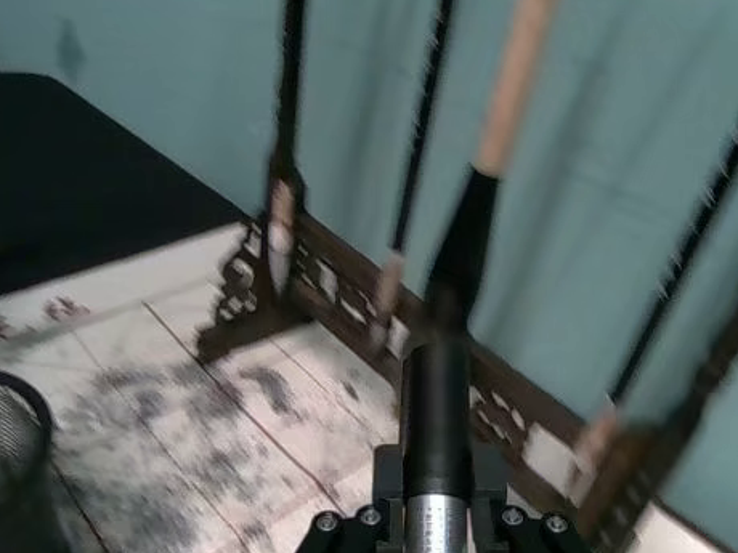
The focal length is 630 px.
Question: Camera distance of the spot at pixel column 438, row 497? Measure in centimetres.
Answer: 15.2 centimetres

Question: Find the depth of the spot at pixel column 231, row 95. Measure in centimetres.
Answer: 49.9 centimetres

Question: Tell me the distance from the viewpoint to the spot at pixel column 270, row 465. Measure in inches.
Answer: 12.7 inches

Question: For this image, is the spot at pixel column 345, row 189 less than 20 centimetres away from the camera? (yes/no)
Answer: No

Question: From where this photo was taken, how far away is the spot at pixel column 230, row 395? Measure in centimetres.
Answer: 35.6 centimetres

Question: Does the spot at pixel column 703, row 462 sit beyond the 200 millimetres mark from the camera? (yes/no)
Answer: Yes

